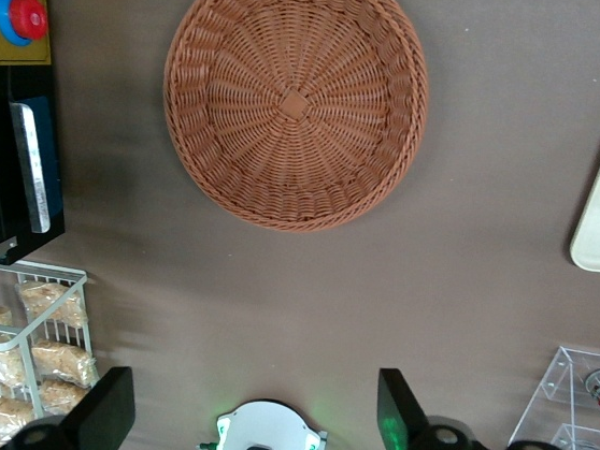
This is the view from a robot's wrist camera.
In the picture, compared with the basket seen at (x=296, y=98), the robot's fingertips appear lower.
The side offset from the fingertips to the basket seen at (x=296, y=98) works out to 2 centimeters to the right.
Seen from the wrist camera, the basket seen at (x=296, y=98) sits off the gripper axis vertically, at 16 centimeters up.
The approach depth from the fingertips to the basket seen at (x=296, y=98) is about 36 centimeters.
